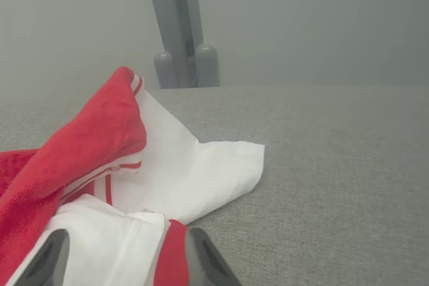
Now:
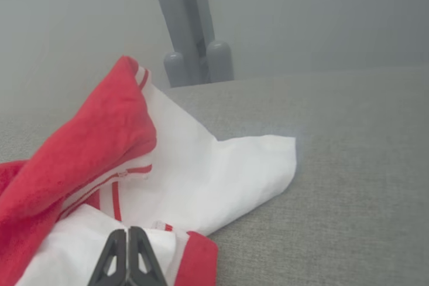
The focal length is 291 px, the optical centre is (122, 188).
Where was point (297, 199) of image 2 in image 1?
[262, 197]
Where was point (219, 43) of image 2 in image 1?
[207, 47]
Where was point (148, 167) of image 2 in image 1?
[138, 163]
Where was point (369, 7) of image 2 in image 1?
[343, 26]
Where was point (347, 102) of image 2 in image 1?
[312, 116]
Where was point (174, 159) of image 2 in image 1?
[160, 158]
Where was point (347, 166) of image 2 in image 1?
[305, 172]
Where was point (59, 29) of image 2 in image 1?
[53, 19]
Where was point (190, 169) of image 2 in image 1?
[174, 167]
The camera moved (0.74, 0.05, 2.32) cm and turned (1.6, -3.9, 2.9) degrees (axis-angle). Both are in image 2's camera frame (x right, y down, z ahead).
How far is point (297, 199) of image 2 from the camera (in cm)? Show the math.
Match in image 1: (262, 197)
Lens distortion: small
Without the rotation = (262, 197) rotated by (-1.6, 3.9, -2.9) degrees = (288, 198)
Parallax in x = 288 - 297 = -9 px, too small to triangulate
Estimated depth ≈ 16.0 cm
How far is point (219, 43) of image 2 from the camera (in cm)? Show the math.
Match in image 1: (207, 47)
Lens distortion: small
Without the rotation = (207, 47) rotated by (-1.6, 3.9, -2.9) degrees = (220, 49)
Parallax in y = 49 - 43 = 6 px, too small to triangulate
Estimated depth ≈ 48.9 cm
